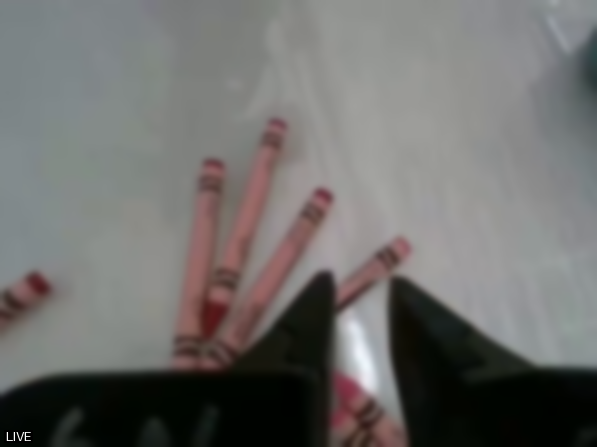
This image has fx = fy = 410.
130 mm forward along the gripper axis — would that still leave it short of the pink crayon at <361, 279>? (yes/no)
No

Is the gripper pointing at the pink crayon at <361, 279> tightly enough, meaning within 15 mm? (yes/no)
No

